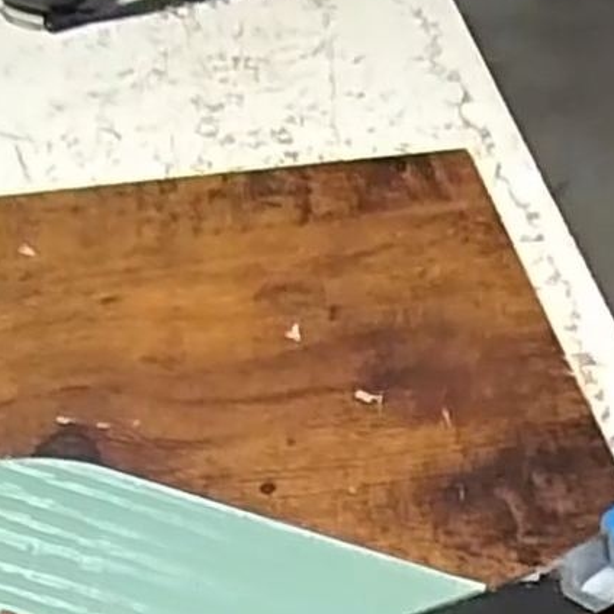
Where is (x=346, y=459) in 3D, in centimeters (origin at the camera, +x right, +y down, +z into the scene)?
(1.2, 4.5, 29.6)

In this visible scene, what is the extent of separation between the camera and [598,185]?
5.609ft

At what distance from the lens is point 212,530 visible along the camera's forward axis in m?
0.27

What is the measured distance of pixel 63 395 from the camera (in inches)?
11.86

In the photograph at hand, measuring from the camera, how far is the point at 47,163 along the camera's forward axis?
0.36 meters

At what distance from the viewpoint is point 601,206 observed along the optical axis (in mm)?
1668

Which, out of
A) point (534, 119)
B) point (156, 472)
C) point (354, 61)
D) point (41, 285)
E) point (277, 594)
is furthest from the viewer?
point (534, 119)

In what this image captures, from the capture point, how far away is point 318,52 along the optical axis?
16.24 inches

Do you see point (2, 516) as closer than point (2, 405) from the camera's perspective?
Yes

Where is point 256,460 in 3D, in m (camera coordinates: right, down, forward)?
(-0.015, 0.045, 0.294)

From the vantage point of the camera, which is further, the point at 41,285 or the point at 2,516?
the point at 41,285

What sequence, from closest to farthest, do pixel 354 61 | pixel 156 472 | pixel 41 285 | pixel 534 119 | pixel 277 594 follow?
pixel 277 594 → pixel 156 472 → pixel 41 285 → pixel 354 61 → pixel 534 119

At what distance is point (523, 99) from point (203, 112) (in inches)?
59.36

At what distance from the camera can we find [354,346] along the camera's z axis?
322mm

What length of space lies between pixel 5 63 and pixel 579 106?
1.56 meters

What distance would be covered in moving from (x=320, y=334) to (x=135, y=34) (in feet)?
0.56

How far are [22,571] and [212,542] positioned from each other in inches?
1.92

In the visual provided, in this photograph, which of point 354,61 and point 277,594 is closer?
point 277,594

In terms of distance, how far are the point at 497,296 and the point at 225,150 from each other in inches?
4.60

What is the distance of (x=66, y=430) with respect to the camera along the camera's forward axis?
294 mm

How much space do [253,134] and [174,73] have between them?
0.05 meters

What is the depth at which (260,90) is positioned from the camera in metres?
0.40

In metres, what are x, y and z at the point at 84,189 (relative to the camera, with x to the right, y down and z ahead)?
(-0.080, -0.042, 0.351)
